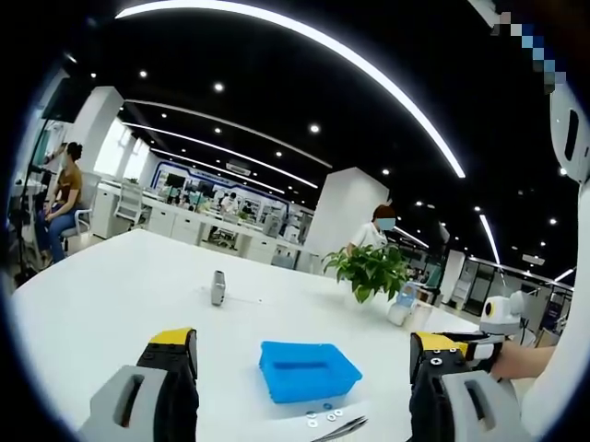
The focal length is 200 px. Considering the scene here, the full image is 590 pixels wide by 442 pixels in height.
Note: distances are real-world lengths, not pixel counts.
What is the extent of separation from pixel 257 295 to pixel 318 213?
318.1 centimetres

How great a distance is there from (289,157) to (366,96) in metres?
2.60

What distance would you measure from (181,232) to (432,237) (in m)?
3.02

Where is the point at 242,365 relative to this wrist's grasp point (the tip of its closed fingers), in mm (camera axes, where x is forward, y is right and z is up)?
(176, -120, -176)

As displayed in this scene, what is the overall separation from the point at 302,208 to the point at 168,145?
4.64 metres

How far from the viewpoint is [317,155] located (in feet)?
11.23

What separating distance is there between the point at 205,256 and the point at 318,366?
75.9 cm

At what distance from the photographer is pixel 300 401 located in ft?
0.77

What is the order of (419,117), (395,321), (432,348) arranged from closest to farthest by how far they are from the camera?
(432,348)
(395,321)
(419,117)

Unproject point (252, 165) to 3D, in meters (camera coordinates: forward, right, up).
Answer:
(4.728, -1.407, 1.945)

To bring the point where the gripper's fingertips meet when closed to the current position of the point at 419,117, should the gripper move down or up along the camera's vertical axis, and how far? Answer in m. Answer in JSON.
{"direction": "up", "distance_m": 1.161}

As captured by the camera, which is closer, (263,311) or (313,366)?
(313,366)

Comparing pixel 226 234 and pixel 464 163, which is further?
pixel 226 234

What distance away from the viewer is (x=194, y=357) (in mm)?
81

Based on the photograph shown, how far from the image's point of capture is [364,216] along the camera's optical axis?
10.415ft

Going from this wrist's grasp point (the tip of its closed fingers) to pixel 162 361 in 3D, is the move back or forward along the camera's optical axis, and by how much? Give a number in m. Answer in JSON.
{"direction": "back", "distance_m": 0.062}

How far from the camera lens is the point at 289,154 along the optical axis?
388.6cm

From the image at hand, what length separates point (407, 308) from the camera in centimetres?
73.0

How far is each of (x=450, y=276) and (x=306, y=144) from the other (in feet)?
17.59

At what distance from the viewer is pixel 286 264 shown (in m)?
3.60

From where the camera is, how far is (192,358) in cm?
7.3

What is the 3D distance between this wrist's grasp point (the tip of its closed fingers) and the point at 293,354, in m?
0.28

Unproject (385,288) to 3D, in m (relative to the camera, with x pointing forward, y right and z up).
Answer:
(0.756, 0.341, -0.212)

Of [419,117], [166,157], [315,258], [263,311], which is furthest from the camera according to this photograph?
[166,157]

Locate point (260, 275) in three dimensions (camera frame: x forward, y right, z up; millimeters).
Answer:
(902, -216, -177)

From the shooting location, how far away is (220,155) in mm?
4622

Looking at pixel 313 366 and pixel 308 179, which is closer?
pixel 313 366
